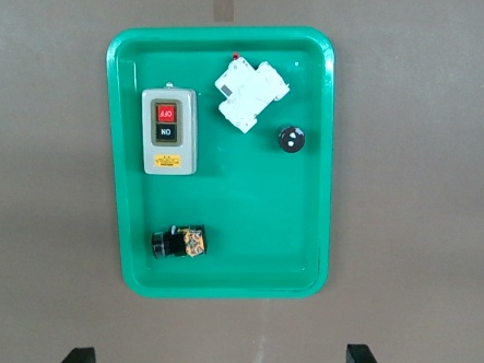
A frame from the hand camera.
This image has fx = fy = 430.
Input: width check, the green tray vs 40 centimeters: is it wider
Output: No
